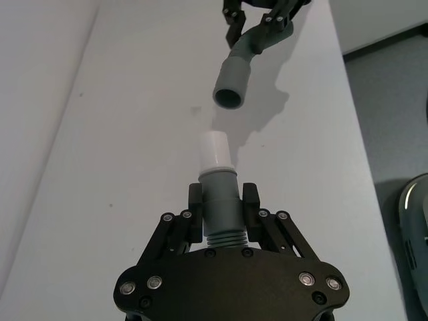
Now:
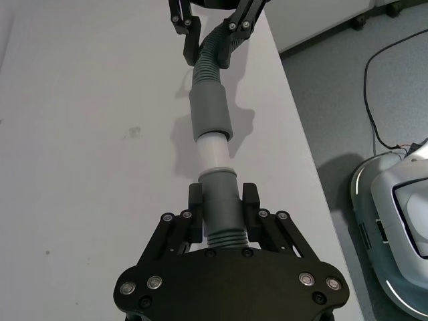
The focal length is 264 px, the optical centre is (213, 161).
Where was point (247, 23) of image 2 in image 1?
moved
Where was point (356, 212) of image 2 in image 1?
[402, 228]
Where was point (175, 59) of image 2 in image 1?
hidden
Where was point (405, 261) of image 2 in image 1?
out of view
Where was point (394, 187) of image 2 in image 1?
out of view
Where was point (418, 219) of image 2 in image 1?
out of view
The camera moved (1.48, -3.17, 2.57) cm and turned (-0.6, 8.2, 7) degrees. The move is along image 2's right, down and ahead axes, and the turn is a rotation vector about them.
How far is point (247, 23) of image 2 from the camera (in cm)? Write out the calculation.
In image 1: it moved, so can't triangulate
Depth by eye ≈ 19.4 cm
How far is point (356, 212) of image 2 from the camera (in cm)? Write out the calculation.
In image 1: (402, 228)
Lens distortion: small
Without the rotation = (402, 228) rotated by (0.6, -8.2, -7) degrees = (355, 200)
Shift in y = 200 - 212 = -12 px
Pixels from centre = 200 - 161 = 39 px
Depth = (focal length × move down - pixels from centre × move ahead) / shift = (264 × (-3.17) - 39 × 2.57) / (-12) = (-836.88 - 100.23) / (-12) = -937.11 / (-12) = 78.1 cm
